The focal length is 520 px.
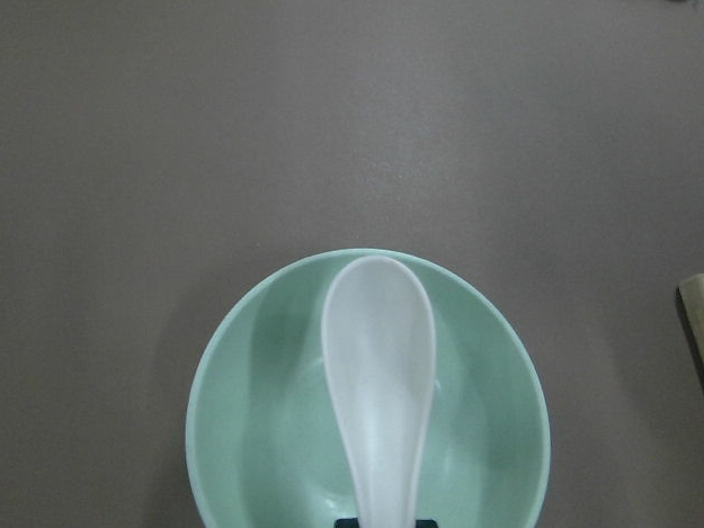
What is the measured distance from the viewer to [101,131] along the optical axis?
0.280 m

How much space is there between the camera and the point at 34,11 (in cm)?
30.3

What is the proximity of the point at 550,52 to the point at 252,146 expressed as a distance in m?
0.218

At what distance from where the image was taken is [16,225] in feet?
0.828

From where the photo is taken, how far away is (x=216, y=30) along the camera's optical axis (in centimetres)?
31.9

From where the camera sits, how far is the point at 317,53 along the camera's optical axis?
0.325m

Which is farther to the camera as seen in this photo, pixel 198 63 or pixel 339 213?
pixel 198 63

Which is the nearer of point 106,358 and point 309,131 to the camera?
point 106,358

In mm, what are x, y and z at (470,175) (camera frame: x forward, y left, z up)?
(309, -70, 52)

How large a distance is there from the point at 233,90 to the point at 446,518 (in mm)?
248

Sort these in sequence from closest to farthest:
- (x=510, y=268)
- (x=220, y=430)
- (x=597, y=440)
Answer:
(x=220, y=430), (x=597, y=440), (x=510, y=268)

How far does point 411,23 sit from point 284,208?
166mm

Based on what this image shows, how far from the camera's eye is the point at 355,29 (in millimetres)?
338

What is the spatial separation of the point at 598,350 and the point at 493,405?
97 mm

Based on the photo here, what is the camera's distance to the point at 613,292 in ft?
0.965

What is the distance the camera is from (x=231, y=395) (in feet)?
0.672

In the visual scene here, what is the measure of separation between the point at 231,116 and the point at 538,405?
21.9cm

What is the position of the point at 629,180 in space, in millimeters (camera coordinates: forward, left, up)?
(328, -173, 52)

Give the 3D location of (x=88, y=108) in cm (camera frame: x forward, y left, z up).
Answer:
(28.4, 14.3, 8.4)

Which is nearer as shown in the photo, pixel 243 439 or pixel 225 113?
pixel 243 439

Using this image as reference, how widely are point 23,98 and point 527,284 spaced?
290mm

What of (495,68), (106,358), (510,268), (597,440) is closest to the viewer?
(106,358)

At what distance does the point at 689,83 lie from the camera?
372 mm
